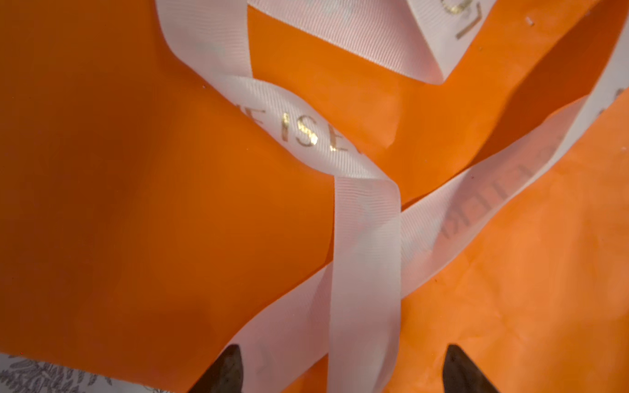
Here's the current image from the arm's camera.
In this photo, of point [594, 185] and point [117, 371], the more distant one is point [117, 371].
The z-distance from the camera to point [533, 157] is 0.095 m.
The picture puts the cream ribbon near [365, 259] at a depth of 0.116 m.
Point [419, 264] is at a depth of 0.113 m.
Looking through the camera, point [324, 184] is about 0.118 m away.
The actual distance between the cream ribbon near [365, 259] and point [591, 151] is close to 0.089 m.
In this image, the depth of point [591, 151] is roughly 0.100 m.
